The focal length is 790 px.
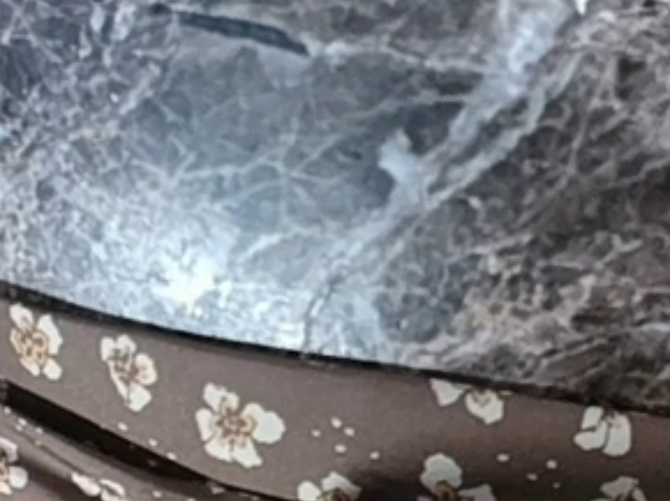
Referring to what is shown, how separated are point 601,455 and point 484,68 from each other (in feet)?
0.15

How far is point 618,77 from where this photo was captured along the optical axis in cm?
7.9

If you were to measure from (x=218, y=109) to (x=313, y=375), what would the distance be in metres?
0.03

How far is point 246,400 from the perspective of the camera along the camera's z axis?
3.93 inches

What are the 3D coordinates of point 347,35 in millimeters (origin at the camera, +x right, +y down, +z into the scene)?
(1, -24, 87)

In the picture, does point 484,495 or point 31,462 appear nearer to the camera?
point 484,495

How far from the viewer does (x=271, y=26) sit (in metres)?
0.09

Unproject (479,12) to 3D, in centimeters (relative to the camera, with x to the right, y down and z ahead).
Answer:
(1.6, -2.6, 8.2)

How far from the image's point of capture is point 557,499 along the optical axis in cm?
9.0

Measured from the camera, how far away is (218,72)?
9.3 cm

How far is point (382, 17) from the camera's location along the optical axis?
8.5 centimetres

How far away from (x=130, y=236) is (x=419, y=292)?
39mm

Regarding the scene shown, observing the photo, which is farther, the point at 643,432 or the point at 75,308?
the point at 75,308

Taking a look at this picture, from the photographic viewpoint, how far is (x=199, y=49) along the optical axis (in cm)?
9.3

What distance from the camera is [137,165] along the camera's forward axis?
0.327 feet

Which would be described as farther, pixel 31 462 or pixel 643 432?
pixel 31 462

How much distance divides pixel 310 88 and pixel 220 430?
0.05m

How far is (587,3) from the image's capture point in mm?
78

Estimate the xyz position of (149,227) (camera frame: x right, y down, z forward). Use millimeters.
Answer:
(-24, -3, 101)
